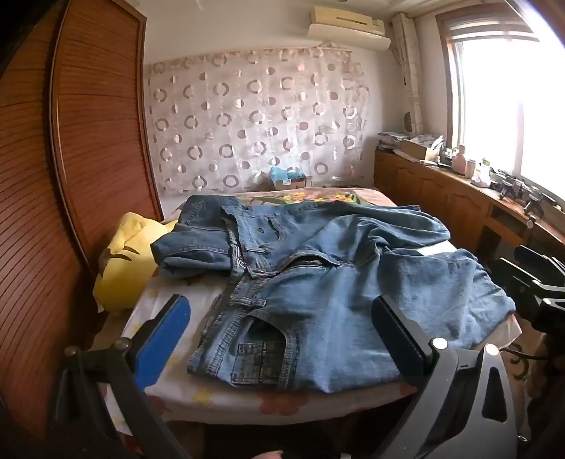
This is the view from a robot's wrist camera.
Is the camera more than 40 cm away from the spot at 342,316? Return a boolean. False
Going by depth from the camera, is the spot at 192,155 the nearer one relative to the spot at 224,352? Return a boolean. False
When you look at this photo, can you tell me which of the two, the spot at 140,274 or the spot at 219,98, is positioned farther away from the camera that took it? spot at 219,98
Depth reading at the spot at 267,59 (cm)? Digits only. 157.3
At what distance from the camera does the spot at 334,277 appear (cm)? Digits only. 33.1
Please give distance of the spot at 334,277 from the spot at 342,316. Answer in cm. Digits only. 7.1
